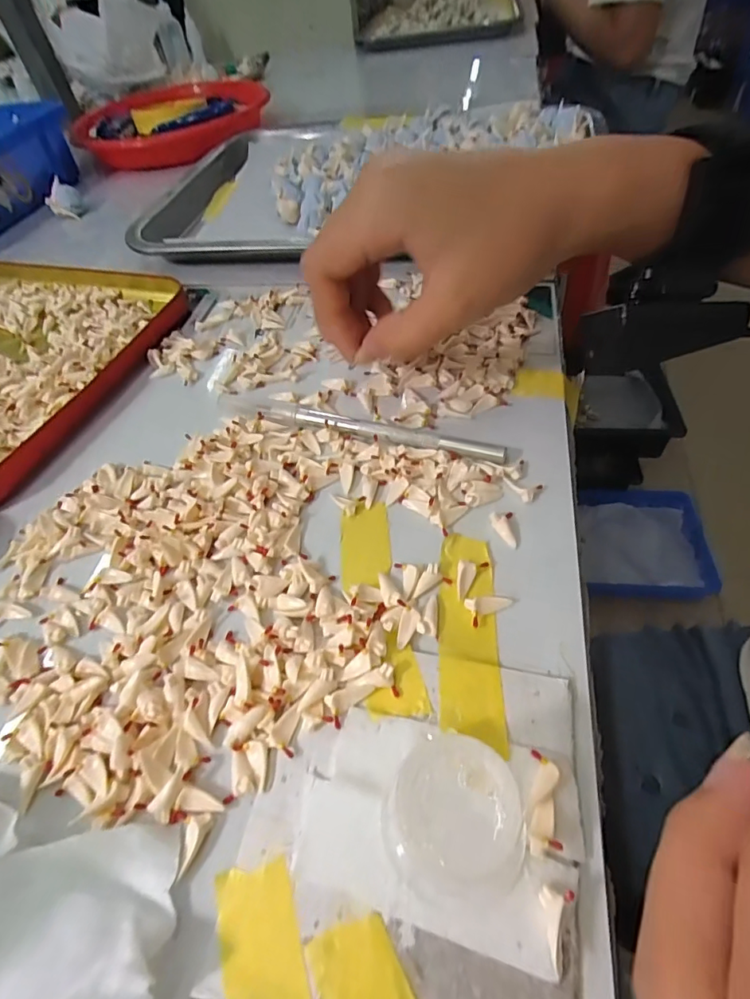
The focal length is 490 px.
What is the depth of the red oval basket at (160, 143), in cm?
56.1
